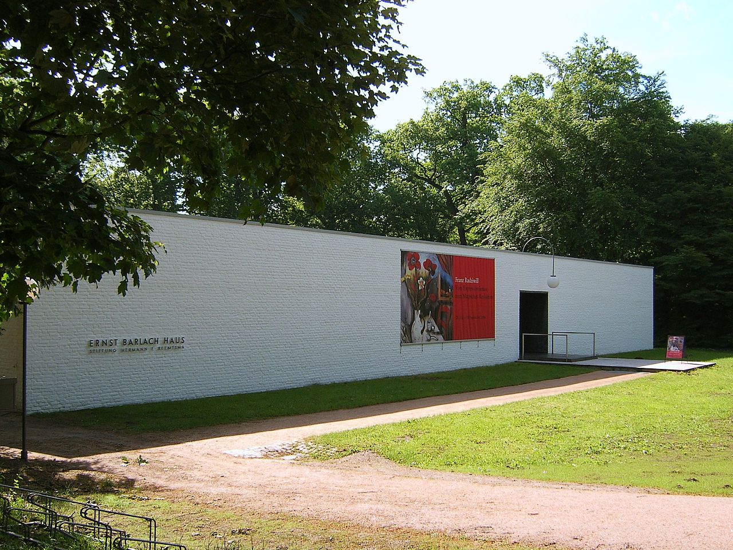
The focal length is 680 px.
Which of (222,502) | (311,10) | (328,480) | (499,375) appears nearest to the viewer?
(311,10)

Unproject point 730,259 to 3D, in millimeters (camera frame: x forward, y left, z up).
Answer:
(36812, -19607, 847)

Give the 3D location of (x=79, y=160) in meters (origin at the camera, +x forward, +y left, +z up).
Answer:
(6.08, 2.55, 1.02)

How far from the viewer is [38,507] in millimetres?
5871

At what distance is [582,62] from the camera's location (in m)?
44.7

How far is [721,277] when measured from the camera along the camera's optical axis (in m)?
37.4

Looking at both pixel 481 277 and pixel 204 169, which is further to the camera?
pixel 481 277

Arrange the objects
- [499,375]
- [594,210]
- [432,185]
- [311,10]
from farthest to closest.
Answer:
[432,185] → [594,210] → [499,375] → [311,10]

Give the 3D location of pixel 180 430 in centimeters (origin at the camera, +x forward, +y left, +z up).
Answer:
(1241, 338, -282)

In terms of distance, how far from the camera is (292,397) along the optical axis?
1678 centimetres

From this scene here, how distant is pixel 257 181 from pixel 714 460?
28.8ft

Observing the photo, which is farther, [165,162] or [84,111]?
[165,162]

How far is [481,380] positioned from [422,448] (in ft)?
32.6

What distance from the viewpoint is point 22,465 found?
8.97m

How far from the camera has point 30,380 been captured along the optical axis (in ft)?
44.4

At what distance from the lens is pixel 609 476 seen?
31.5 ft

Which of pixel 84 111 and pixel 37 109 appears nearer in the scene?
pixel 84 111

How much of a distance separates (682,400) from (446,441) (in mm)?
8018

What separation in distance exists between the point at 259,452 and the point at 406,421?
370 centimetres

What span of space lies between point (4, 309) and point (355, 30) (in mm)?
5743

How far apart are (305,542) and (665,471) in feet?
20.6

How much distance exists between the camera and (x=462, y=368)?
24.4m

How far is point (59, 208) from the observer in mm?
5023
